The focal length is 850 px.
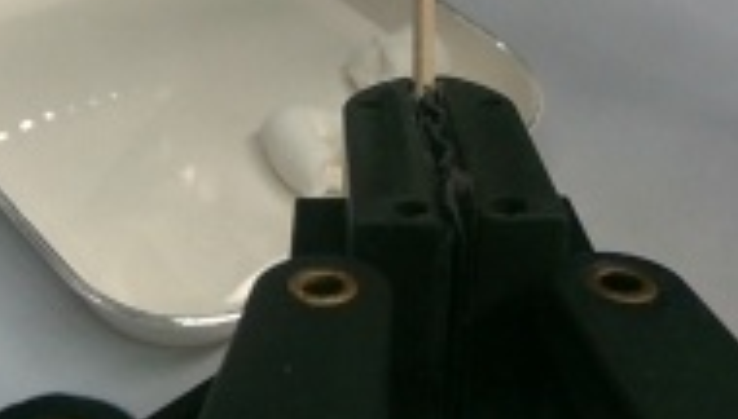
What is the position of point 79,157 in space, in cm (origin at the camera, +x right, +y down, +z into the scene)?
(-7.4, -1.4, 21.2)

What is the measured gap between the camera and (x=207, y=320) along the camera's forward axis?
6.70 inches

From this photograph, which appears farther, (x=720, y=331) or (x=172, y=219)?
(x=172, y=219)

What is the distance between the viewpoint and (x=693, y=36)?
32.7 centimetres

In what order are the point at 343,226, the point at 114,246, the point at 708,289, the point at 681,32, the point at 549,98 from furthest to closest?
the point at 681,32 > the point at 549,98 > the point at 708,289 > the point at 114,246 > the point at 343,226

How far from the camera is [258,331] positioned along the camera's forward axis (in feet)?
0.23

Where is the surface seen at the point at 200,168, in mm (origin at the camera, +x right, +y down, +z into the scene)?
(-44, -11, 219)

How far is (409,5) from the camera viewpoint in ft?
0.88

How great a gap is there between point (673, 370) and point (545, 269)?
0.02 m

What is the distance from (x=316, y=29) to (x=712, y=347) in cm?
21.9

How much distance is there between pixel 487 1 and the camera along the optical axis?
0.31 metres

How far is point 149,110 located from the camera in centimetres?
22.8

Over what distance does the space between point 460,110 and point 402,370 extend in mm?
33

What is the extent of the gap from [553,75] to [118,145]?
0.15m

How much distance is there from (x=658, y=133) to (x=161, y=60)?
0.16 m

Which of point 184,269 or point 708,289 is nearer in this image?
point 184,269

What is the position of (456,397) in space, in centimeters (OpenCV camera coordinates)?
(0.8, 1.8, 8.5)

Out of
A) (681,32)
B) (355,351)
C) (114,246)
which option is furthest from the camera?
(681,32)

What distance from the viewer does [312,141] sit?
0.755 feet

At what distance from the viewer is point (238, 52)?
0.833ft

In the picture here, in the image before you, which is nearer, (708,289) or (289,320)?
(289,320)

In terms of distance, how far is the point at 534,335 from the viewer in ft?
0.27

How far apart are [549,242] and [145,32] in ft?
0.65
